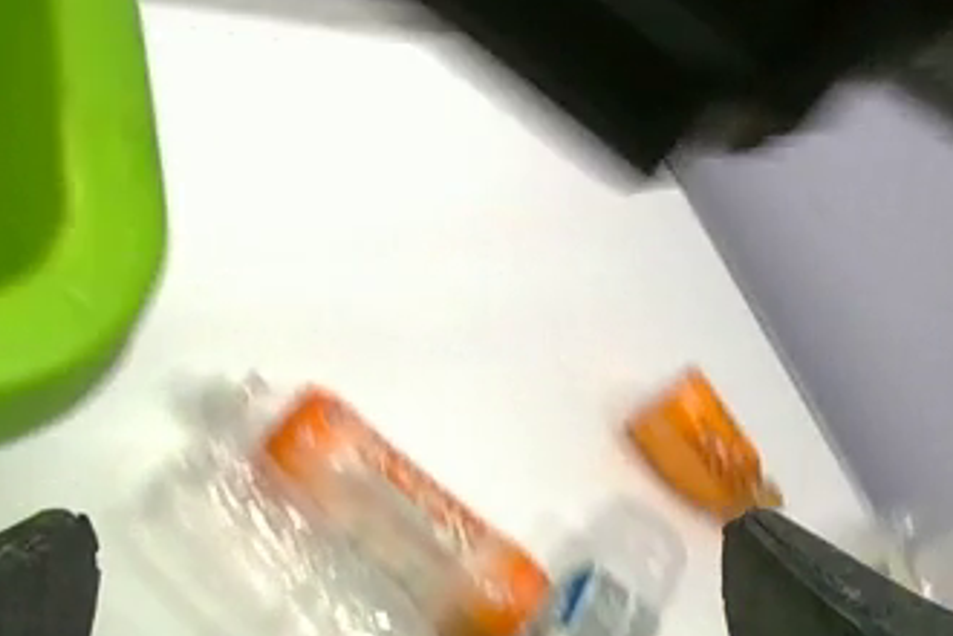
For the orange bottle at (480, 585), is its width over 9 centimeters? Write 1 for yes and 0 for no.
0
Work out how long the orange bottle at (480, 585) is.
17.1 centimeters
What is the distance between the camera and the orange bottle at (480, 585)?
60.3 centimeters
